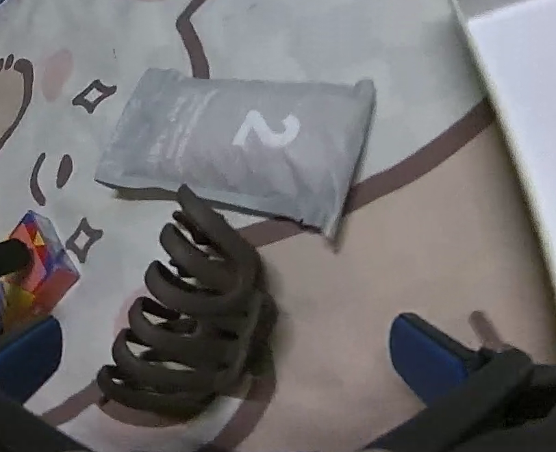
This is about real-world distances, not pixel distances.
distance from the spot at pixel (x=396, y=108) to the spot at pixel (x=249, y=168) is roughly 7.2 cm
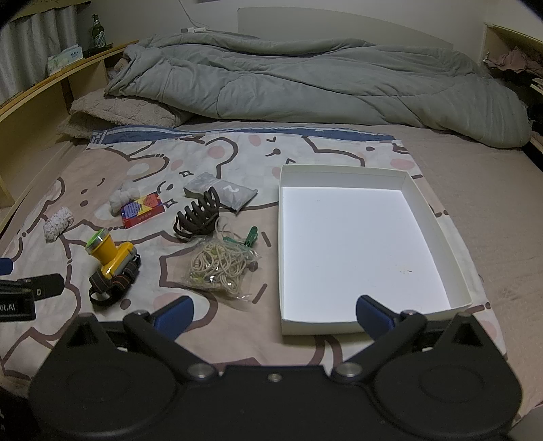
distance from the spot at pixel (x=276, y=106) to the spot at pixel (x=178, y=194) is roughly 44.2 cm
